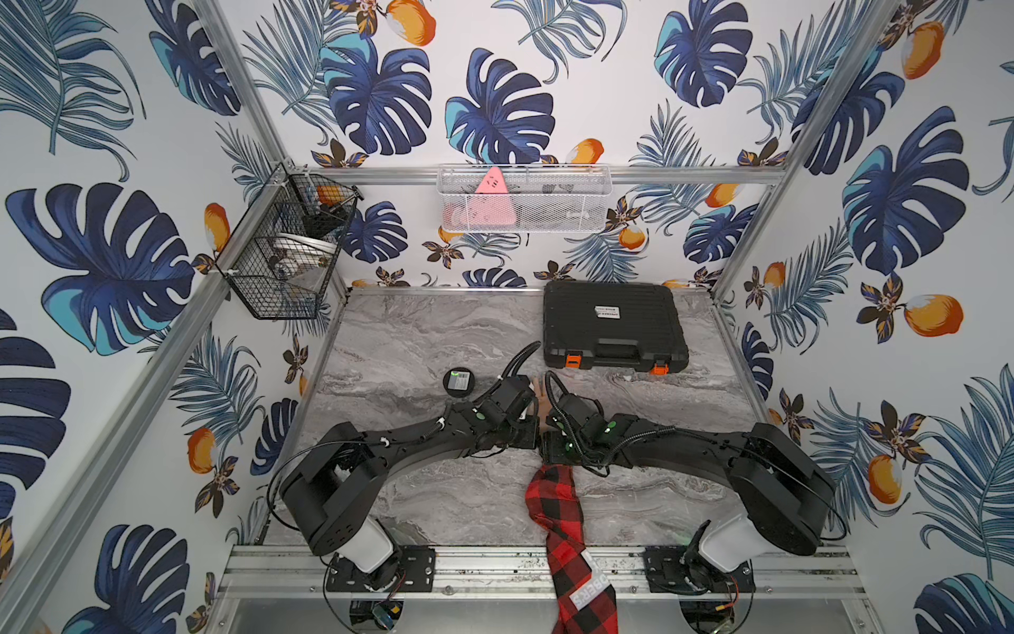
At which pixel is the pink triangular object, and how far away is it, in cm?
(491, 206), 88.9 cm
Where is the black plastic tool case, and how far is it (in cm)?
(627, 326), 106.5 cm
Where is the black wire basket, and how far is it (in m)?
(278, 263), 0.852 m
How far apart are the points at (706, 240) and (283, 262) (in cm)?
110.2
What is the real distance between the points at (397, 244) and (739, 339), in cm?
105.0
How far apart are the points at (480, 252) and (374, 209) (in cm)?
31.5
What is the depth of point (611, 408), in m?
0.995
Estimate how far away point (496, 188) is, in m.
0.904
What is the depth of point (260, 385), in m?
0.862
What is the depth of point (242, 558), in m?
0.788
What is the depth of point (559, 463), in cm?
78.6
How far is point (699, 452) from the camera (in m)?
0.513
